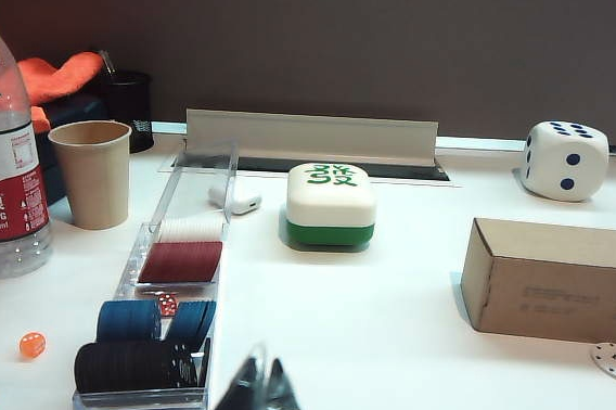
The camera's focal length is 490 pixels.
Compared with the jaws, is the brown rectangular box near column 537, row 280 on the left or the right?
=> Right.
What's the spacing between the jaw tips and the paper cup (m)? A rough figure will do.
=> 0.41 meters.
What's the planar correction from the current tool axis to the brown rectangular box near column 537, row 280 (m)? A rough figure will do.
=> 0.17 meters to the right, 0.16 meters down.
